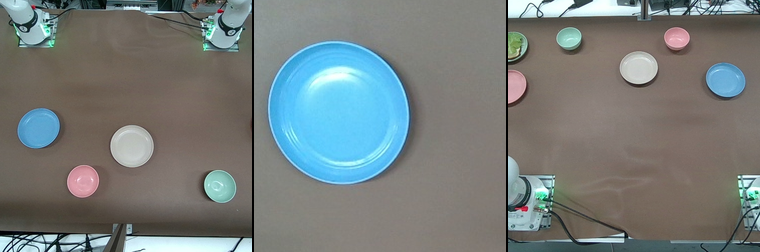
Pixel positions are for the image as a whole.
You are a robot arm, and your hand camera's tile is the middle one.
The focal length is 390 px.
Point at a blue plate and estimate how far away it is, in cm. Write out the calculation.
Pixel: (338, 110)
Endpoints: (339, 41), (339, 184)
Span in the image = 184 - 41 = 143 px
Physical span ~ 20.1 cm
Depth = focal length * physical span / span in the image = 390 * 20.1 / 143 = 54.8 cm
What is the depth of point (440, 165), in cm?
58.7
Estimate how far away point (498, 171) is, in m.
0.587
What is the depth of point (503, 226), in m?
0.610
